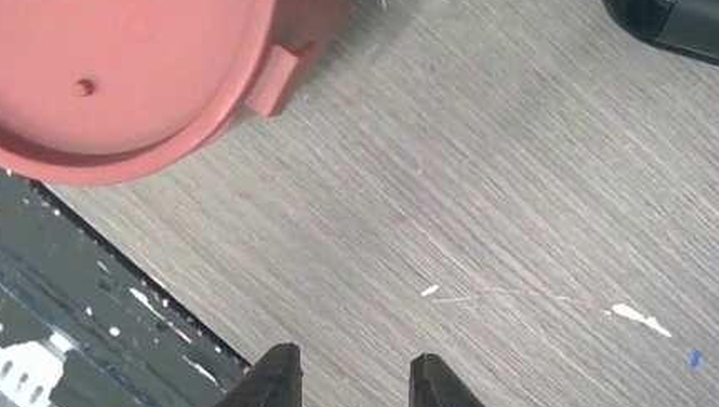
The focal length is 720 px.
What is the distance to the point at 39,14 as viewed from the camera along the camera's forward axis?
0.731 ft

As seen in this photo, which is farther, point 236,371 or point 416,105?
point 236,371

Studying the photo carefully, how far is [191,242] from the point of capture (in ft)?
1.13

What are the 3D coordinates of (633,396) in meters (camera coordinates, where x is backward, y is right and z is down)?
(-0.308, 0.120, 0.084)

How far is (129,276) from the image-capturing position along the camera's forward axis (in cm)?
36.0

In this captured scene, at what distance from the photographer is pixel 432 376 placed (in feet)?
0.39

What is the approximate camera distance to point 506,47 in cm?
27.9

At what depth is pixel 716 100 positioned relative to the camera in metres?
0.26

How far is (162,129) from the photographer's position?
0.23 meters

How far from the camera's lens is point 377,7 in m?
0.29

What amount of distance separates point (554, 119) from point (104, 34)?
0.538 feet

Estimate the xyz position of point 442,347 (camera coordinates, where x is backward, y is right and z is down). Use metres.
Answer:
(-0.325, 0.038, 0.066)

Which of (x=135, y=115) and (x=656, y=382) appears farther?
(x=656, y=382)

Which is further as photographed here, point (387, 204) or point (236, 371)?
point (236, 371)

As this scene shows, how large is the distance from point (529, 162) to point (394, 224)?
2.48 inches

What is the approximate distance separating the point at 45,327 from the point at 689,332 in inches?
12.44

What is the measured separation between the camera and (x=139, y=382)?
1.248 ft

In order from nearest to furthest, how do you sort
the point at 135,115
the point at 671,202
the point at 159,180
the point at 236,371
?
the point at 135,115
the point at 671,202
the point at 159,180
the point at 236,371

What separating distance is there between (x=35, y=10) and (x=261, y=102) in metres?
0.07

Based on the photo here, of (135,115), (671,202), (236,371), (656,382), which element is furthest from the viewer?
(236,371)

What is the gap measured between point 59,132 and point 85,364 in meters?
0.19

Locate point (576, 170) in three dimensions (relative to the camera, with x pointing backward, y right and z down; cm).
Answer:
(-28.6, 8.5, -1.2)

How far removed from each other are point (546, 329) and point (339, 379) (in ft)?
0.34
